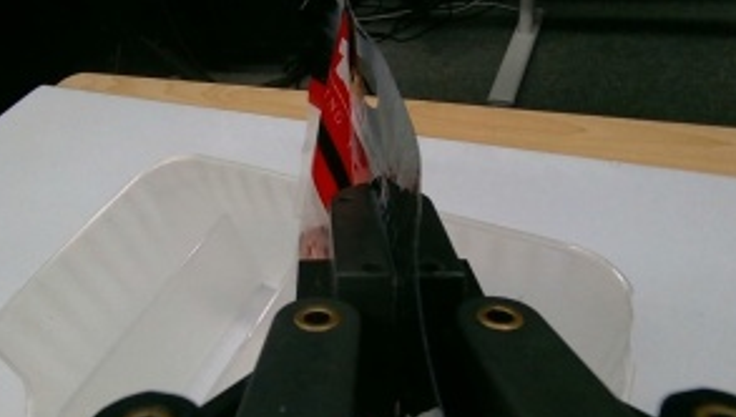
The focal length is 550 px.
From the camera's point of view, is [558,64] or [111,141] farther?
[558,64]

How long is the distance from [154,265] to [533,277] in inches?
7.50

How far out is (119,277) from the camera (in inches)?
10.62

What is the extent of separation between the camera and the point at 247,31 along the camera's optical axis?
1.54 meters

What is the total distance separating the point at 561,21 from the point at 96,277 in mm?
1731

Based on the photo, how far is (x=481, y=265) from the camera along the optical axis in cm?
24.0

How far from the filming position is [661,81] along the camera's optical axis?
57.43 inches

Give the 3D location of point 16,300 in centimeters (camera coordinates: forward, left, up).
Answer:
(22.5, 15.1, -4.0)

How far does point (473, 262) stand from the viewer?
241 mm

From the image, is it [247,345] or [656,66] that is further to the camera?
[656,66]

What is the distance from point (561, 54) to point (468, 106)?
1.28 metres

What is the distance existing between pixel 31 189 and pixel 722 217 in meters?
0.49

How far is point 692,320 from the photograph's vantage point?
288 mm

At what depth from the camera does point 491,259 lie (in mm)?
236

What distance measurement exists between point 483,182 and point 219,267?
0.599 feet

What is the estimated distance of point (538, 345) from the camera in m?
0.07

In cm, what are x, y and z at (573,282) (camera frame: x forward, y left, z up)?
(21.9, -7.9, -2.9)

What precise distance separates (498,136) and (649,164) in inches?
4.03

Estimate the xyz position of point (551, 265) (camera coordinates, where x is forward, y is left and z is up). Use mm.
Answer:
(221, -72, -22)

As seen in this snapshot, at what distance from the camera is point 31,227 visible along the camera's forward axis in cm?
39.4

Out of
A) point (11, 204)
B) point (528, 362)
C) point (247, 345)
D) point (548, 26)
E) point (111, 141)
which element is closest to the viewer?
point (528, 362)

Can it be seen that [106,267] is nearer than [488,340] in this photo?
No

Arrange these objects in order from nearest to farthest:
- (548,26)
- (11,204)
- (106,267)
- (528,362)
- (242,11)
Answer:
(528,362), (106,267), (11,204), (242,11), (548,26)
